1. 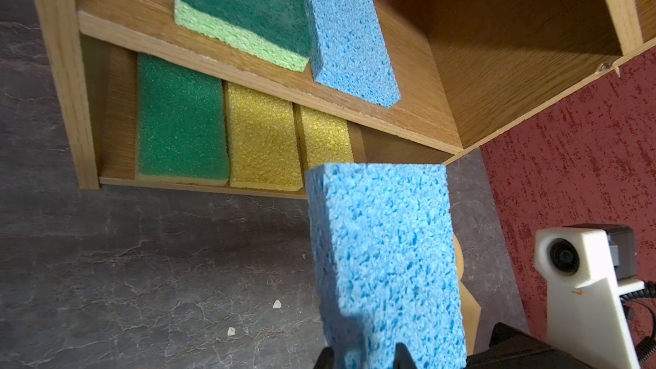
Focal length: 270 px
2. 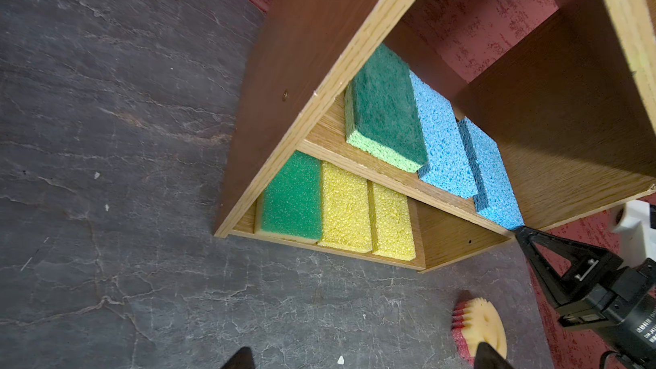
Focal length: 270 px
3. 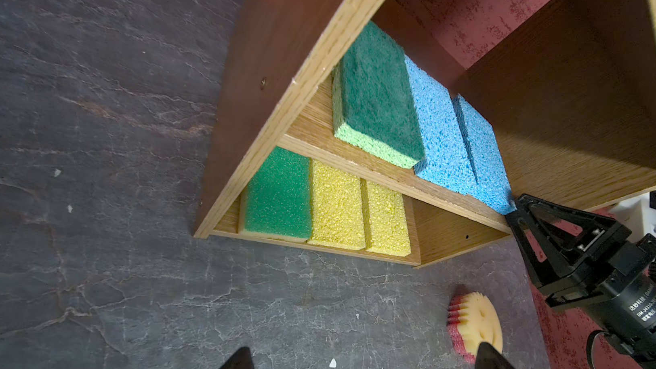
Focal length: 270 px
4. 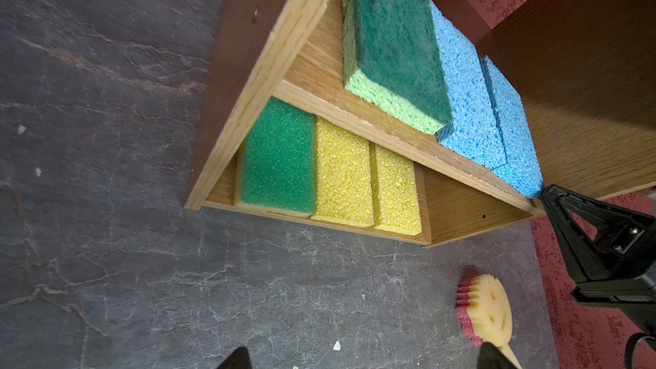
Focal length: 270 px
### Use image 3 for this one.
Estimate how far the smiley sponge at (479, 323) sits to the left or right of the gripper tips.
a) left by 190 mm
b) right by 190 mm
b)

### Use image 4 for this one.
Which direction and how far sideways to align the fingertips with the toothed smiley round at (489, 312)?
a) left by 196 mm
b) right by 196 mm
b)

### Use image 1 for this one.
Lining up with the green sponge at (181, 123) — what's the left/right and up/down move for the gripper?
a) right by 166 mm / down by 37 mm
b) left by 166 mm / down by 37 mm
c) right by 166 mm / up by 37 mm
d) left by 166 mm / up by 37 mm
d)

